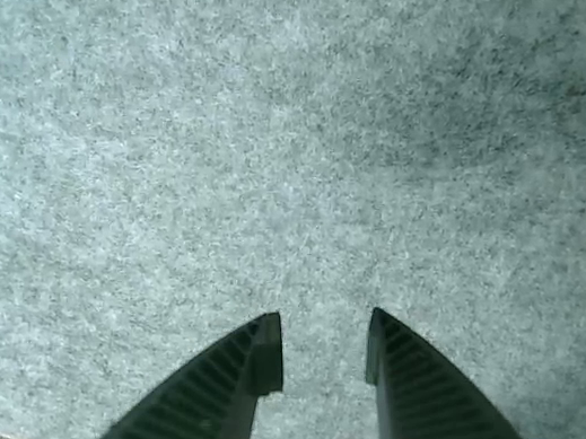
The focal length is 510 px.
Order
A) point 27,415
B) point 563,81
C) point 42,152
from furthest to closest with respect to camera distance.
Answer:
point 27,415, point 42,152, point 563,81

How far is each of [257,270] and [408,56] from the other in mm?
105

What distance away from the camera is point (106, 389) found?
24.2cm

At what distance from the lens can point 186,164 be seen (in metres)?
0.209

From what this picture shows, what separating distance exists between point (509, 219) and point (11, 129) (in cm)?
20.4

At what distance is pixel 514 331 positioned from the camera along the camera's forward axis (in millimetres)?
218

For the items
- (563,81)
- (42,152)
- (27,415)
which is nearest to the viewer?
(563,81)

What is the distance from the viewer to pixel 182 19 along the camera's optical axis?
195 mm

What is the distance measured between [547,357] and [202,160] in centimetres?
17.2

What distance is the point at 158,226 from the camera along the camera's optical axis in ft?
0.713

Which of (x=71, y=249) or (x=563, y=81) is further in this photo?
(x=71, y=249)

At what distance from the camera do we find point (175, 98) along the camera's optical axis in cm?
20.2

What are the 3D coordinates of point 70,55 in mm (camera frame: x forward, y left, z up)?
(201, 85, 62)

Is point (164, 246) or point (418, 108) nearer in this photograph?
point (418, 108)

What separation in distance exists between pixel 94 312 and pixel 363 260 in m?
0.123

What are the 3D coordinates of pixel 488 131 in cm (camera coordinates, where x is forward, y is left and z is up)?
(19.7, -7.6, 3.4)

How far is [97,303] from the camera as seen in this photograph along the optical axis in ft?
0.754

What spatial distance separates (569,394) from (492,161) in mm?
115

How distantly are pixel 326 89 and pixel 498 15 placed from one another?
6.7 cm

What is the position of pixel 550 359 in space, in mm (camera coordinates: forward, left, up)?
(221, -114, -62)

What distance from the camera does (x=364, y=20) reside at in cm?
19.0

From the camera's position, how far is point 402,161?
0.202 m

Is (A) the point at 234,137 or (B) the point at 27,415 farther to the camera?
(B) the point at 27,415
